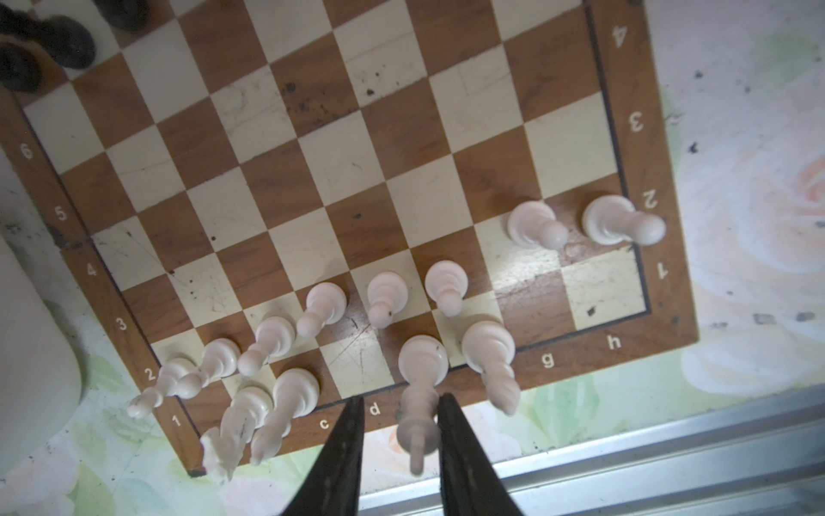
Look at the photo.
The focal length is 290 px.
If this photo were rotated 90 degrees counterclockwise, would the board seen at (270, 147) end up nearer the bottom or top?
bottom
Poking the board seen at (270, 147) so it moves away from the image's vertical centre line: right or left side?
right
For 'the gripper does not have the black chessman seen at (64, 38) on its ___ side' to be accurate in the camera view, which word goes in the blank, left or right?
right
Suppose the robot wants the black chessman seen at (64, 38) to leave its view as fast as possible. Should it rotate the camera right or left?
right
